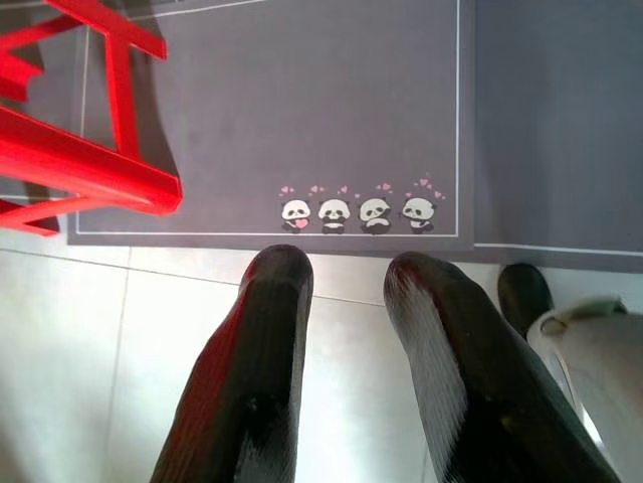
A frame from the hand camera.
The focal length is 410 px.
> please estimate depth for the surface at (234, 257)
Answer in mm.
Around 784 mm.
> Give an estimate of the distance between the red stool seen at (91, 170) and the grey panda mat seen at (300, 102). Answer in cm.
Around 37.1 cm.
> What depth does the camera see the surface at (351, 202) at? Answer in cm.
Maybe 71.8 cm.
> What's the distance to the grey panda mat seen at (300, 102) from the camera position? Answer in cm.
Its depth is about 75.9 cm.
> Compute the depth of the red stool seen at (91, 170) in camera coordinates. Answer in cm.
The depth is 62.7 cm.
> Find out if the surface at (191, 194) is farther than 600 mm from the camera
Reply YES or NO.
YES
